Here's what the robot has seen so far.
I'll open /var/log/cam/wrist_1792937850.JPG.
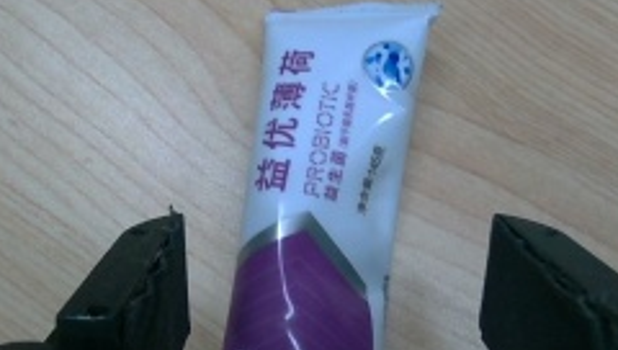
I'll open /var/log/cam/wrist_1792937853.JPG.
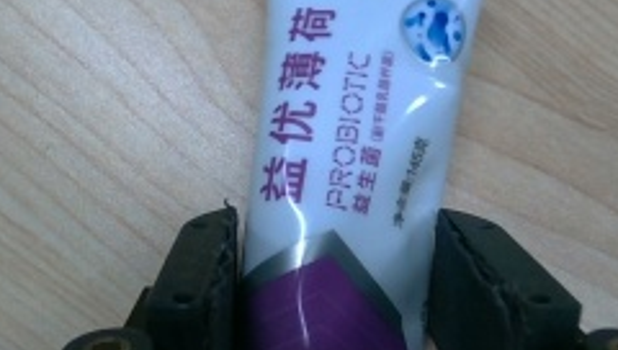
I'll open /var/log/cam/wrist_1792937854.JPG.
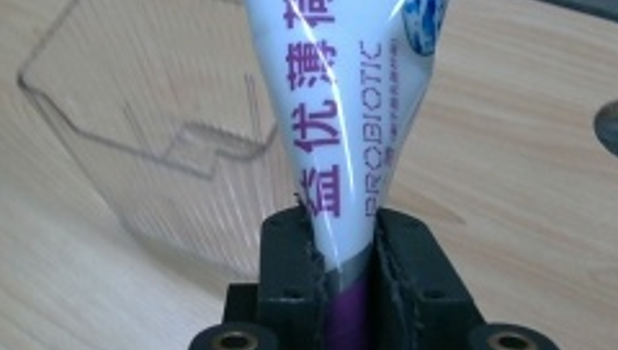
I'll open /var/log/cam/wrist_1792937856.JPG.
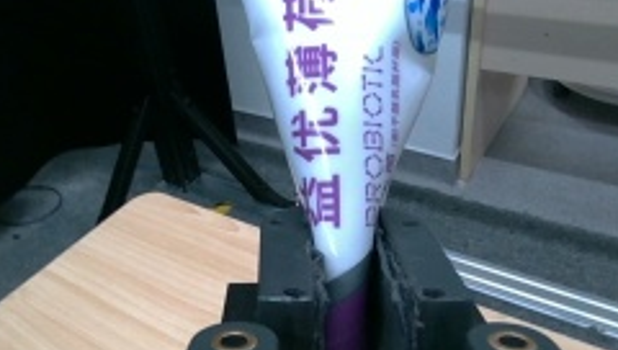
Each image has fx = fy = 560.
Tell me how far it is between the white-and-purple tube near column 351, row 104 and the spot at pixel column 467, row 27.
130.7 centimeters
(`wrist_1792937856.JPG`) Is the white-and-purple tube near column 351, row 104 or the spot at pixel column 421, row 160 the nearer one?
the white-and-purple tube near column 351, row 104
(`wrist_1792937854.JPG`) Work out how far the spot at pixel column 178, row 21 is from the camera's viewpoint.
27.5 centimeters
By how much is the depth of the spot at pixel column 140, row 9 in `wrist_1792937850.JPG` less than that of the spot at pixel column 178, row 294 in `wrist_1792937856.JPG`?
28.8 centimeters
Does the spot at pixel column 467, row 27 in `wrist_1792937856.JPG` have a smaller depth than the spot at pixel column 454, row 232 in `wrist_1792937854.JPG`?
no
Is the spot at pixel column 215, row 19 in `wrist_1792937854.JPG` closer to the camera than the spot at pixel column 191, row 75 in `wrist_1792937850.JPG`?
no
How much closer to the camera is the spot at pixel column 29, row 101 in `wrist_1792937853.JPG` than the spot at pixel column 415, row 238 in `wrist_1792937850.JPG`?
2.4 centimeters
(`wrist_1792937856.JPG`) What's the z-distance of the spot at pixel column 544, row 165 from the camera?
152.7 centimeters
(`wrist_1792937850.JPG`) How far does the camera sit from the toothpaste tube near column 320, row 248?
12.0 centimeters
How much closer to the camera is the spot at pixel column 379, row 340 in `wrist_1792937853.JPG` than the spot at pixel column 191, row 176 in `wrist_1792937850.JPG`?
6.8 centimeters
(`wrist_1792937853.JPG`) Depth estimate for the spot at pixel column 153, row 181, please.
11.5 centimeters
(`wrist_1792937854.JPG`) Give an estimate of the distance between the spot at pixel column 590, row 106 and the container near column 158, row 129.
24.9 centimeters
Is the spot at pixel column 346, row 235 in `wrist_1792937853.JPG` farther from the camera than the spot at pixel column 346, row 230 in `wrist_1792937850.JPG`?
no
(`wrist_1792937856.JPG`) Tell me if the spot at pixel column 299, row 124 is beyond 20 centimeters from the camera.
no
